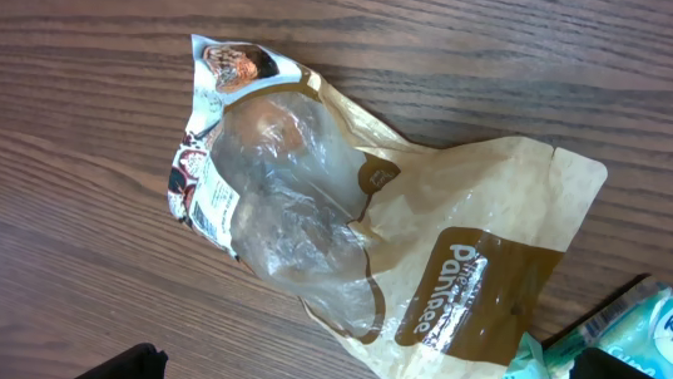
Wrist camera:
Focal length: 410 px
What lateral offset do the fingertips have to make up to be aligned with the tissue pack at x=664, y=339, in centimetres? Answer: 13.9 centimetres right
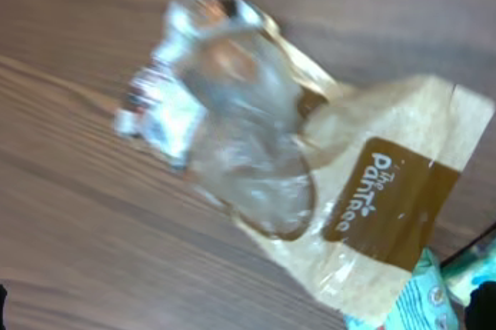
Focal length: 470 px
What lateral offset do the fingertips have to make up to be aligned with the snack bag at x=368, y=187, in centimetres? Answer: 6.9 centimetres right
